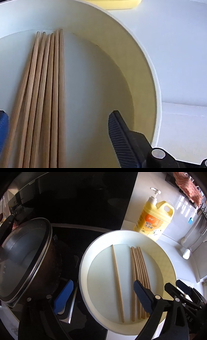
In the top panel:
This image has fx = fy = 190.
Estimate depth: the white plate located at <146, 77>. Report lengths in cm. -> 17.9
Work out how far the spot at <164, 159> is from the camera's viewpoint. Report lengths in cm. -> 7.6
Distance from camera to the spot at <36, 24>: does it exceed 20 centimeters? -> Yes.
